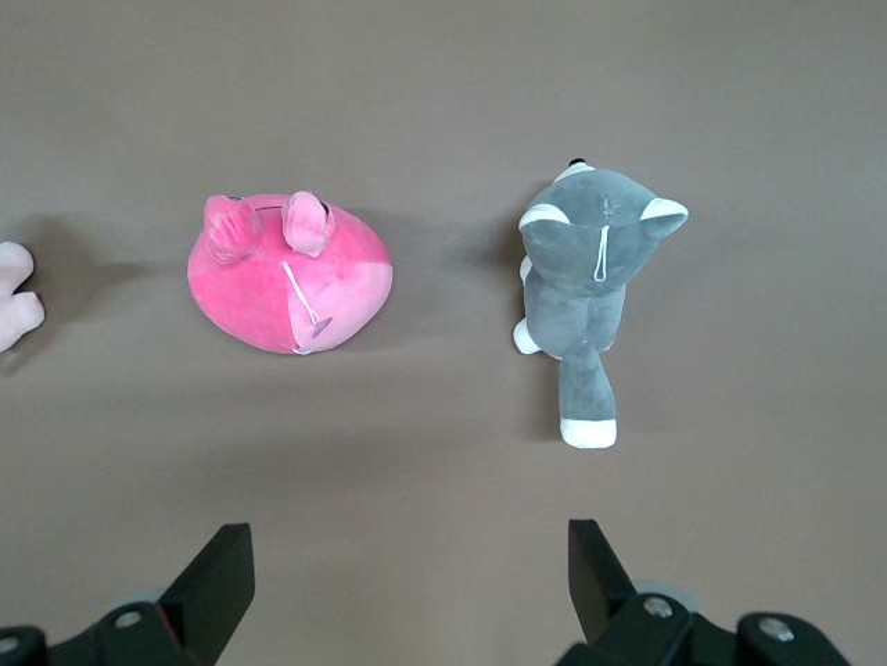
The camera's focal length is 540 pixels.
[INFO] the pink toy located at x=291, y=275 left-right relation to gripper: left
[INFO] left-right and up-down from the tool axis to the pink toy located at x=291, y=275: left: 4.6 in / up: 3.0 in
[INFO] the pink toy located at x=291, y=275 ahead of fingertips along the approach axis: 11.7 in
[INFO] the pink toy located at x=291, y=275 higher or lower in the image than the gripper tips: higher
